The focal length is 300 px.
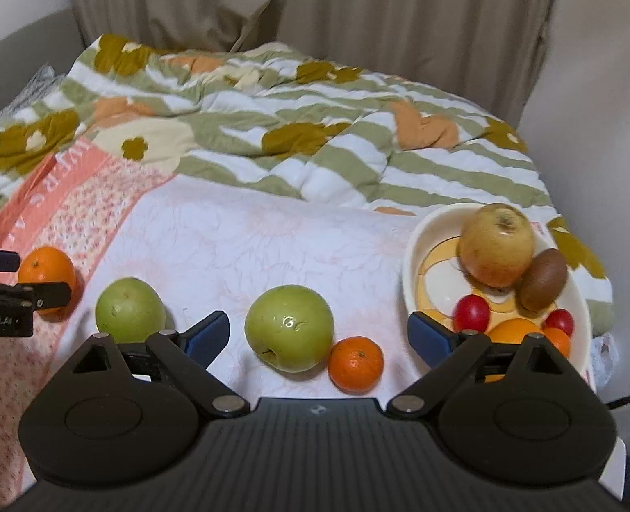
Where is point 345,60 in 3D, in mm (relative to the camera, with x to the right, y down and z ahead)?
(132, -839, 1121)

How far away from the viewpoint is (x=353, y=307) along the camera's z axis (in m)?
0.230

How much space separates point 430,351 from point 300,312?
0.082 metres

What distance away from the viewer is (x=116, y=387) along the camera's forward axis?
2.15 inches

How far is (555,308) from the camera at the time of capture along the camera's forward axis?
232 millimetres

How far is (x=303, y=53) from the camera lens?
1.104m

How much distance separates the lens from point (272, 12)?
0.945m

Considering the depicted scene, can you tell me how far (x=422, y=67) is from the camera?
1.074 m

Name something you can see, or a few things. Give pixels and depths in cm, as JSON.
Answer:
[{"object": "cream bowl", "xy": [414, 256], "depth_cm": 22.9}, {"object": "small orange", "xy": [355, 362], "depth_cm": 17.7}, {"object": "kiwi", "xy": [543, 279], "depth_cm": 20.6}, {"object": "cloth", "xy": [238, 252], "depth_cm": 25.0}, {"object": "yellow-red apple", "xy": [497, 244], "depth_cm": 21.1}, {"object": "green apple", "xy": [288, 327], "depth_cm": 17.0}]

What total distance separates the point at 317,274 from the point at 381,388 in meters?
0.102

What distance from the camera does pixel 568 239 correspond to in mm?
429

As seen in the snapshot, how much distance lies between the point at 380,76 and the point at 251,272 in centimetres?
105.5

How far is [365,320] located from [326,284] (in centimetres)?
4.2

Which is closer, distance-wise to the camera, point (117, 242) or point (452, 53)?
point (117, 242)

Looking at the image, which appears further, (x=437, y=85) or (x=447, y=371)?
(x=437, y=85)

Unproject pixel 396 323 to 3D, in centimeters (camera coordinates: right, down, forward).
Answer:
(6.2, 5.2, 22.4)

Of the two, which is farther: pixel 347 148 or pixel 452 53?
pixel 452 53

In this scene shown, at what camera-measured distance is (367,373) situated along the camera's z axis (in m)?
0.177
